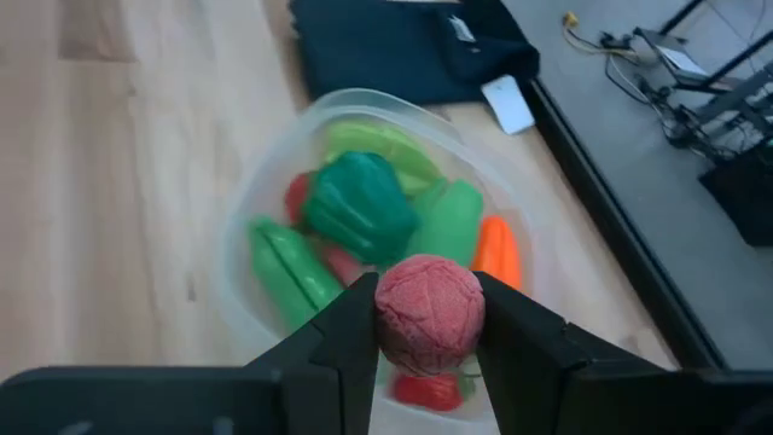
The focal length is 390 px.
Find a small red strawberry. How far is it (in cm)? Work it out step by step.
Location: (430, 393)
Edge pixels: (394, 392), (459, 392)
Size in the image = 459 - 394 = 65 px
True size ~ 3.0 cm
Depth = focal length * true size / size in the image = 390 * 3.0 / 65 = 18.0 cm
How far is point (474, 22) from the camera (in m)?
0.37
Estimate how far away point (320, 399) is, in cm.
4.8
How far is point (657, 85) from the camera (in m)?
2.63
